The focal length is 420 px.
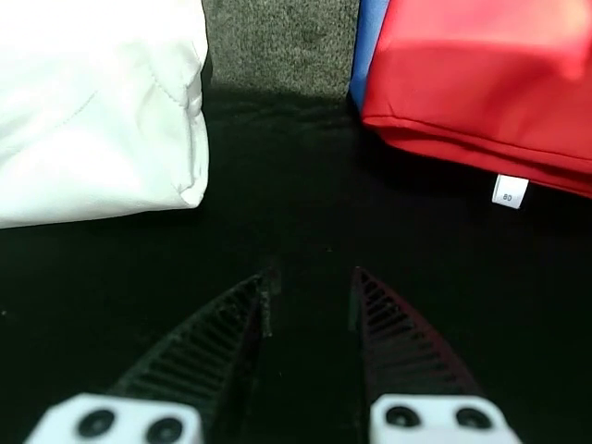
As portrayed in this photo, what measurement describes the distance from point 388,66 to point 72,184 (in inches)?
7.26

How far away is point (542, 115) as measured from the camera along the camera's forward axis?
203 mm

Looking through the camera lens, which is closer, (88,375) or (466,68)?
(466,68)

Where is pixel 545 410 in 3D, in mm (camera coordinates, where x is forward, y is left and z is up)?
(261, -157, -120)

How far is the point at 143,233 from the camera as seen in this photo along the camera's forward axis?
0.253m

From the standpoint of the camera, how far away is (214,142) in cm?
24.8

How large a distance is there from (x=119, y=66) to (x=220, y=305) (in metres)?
0.180

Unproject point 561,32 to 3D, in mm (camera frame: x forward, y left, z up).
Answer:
(192, -124, 84)

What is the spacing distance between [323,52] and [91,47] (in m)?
0.130

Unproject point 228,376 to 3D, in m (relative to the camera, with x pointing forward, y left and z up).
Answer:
(0.088, 0.013, -0.033)

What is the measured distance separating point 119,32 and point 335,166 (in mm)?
142

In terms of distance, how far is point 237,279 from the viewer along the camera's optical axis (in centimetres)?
25.5

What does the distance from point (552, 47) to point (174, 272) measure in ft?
0.750

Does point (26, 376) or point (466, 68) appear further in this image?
point (26, 376)

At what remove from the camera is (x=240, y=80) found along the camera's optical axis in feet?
0.795

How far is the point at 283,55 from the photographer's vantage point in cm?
24.1

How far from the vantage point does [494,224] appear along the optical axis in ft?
0.825

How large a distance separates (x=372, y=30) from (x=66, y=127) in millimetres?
178

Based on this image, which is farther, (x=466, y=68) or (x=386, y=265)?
(x=386, y=265)

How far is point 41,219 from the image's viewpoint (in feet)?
0.809

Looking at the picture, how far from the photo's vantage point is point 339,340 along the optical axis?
257 mm
